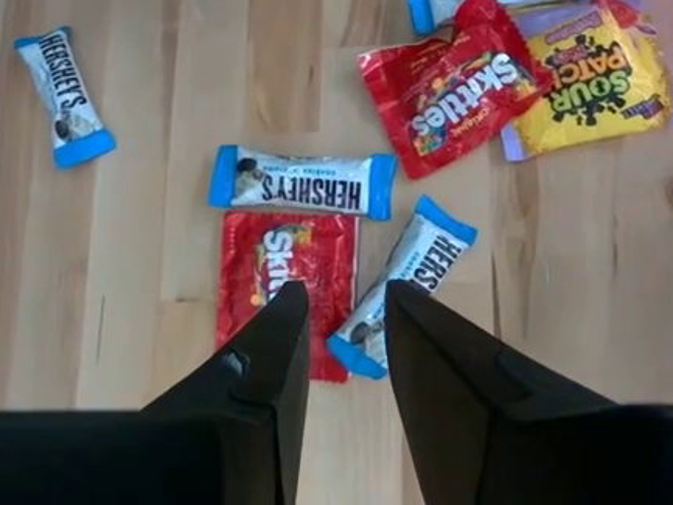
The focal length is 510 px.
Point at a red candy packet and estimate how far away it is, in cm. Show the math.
Pixel: (456, 86)
Edges: (383, 122), (522, 40)
Span in pixels = √((522 - 383)² + (122 - 40)²) = 161 px
Actual span ≈ 7.6 cm
Distance = focal length · actual span / span in pixels = 510 · 7.6 / 161 = 24.1 cm
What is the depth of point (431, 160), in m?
0.255
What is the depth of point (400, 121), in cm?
26.1
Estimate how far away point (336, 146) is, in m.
0.270
